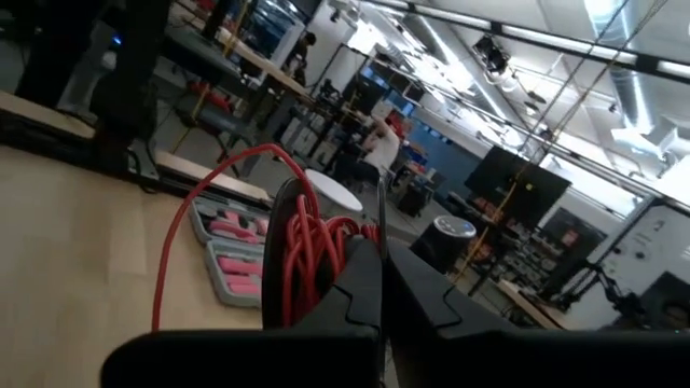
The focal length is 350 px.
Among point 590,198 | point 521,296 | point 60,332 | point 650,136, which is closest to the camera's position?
point 60,332

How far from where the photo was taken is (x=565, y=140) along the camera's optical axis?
4.820m

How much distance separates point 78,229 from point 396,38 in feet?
17.961

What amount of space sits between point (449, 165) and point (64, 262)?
5.195 m

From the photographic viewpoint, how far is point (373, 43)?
5.231 meters

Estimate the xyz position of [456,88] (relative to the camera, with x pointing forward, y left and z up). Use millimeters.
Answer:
(5199, -1616, 1594)

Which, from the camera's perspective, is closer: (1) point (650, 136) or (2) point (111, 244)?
(2) point (111, 244)

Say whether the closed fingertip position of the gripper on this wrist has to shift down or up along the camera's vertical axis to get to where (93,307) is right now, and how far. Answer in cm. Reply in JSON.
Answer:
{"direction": "down", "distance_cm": 9.9}

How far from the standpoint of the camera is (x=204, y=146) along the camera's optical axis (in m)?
3.112

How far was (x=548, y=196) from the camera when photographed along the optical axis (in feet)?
7.692

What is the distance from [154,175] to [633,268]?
4.610 m

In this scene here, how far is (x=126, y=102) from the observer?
0.528 m

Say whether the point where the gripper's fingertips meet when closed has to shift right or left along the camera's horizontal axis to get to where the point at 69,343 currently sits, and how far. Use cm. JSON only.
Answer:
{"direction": "left", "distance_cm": 26.8}

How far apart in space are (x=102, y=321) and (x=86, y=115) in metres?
0.493

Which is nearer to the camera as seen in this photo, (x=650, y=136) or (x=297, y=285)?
(x=297, y=285)

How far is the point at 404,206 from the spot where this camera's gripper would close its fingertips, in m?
5.393

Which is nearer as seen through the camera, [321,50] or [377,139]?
[377,139]

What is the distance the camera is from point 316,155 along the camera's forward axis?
178.18 inches

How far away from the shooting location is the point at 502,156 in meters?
2.656

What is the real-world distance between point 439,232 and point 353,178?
2949 mm

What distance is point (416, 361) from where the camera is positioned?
6.8 centimetres

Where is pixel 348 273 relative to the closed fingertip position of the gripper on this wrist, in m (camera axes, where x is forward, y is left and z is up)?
(-0.031, 0.010, 0.001)

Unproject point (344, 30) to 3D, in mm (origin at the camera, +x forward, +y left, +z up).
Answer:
(5100, 54, 2417)

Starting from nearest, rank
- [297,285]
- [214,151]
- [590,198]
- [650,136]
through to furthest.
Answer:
[297,285]
[214,151]
[650,136]
[590,198]

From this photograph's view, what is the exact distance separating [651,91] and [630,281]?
6.424 feet

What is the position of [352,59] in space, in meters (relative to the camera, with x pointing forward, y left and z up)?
(5.138, -0.057, 2.002)

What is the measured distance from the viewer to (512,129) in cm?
495.3
